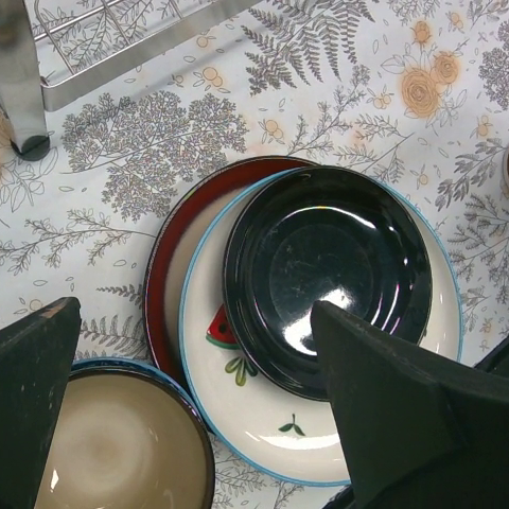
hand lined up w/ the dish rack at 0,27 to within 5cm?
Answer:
nope
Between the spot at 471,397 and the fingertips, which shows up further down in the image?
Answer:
the spot at 471,397
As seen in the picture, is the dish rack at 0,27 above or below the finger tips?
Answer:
above
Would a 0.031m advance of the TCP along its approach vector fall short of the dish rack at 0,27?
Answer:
yep
